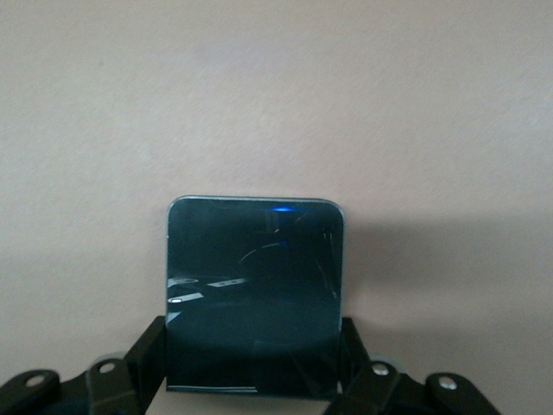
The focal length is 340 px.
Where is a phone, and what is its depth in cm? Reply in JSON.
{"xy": [254, 315], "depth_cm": 13.6}
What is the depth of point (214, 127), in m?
0.157
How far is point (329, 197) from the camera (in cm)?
15.3
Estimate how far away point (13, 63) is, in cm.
16.4
